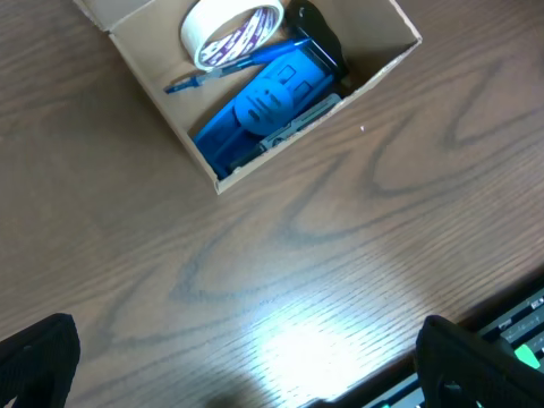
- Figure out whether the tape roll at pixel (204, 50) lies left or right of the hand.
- Left
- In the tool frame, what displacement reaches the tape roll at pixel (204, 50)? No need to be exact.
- 3 cm left, 5 cm up, 27 cm forward
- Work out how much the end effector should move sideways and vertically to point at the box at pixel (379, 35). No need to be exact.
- 11 cm right, 6 cm up
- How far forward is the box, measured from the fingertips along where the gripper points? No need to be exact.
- 26 cm
